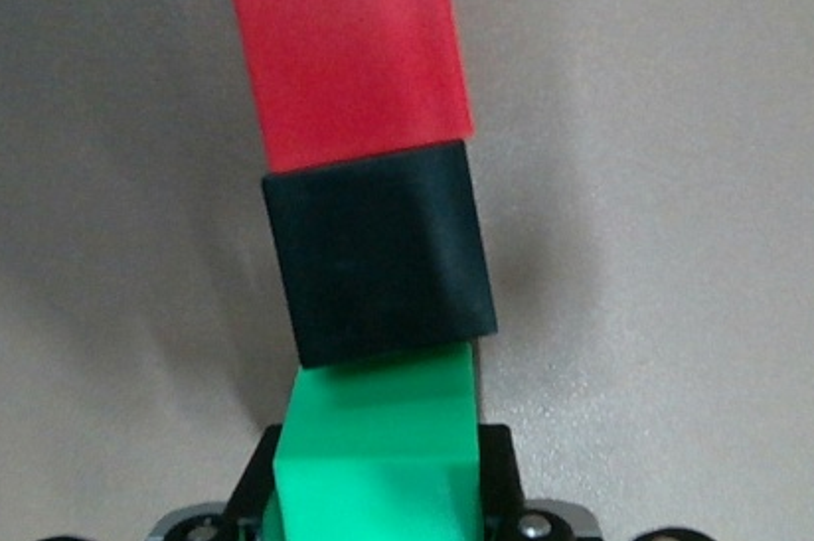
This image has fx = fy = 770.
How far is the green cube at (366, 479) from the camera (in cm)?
12.6
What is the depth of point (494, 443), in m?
0.147
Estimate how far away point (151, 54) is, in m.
0.157
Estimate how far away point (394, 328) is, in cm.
13.3
